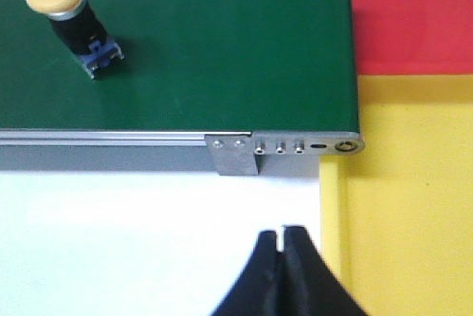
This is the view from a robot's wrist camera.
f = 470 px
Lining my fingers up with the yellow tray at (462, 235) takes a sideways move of 0.135 m right.
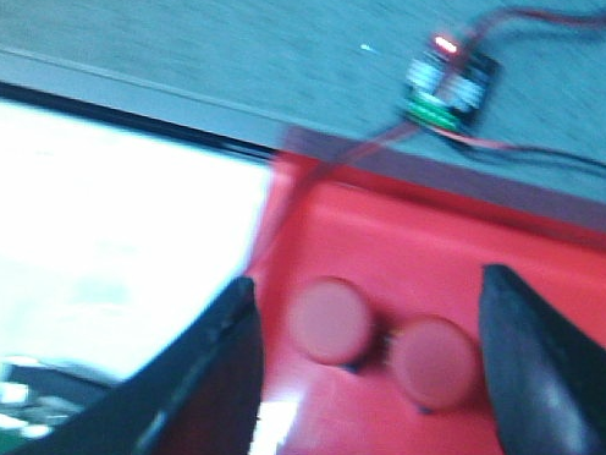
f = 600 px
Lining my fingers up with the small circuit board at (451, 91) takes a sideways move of 0.036 m right.
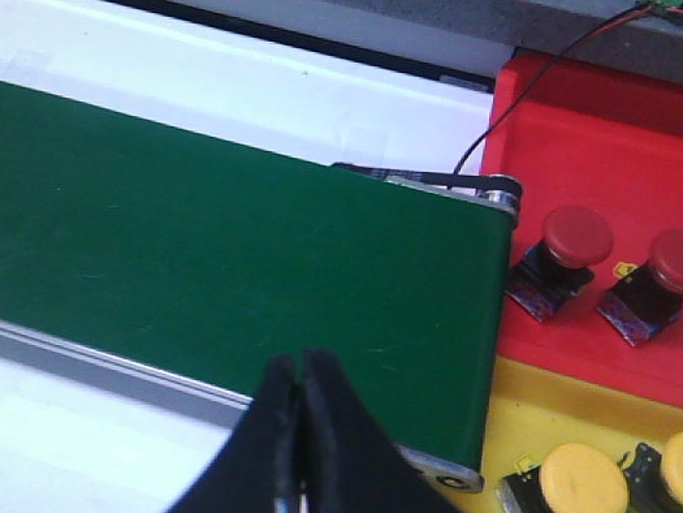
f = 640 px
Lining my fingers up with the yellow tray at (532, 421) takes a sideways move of 0.133 m right.
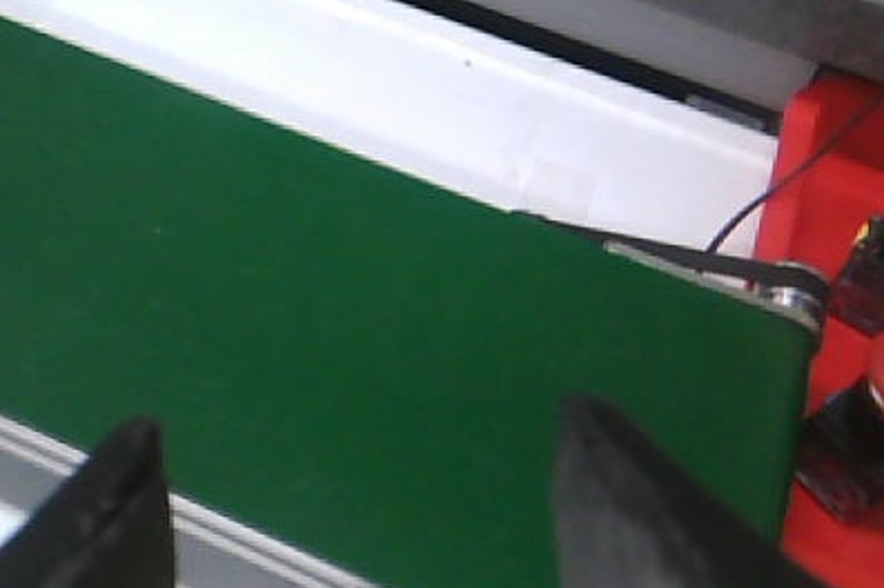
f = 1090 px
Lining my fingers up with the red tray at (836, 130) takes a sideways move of 0.216 m right.
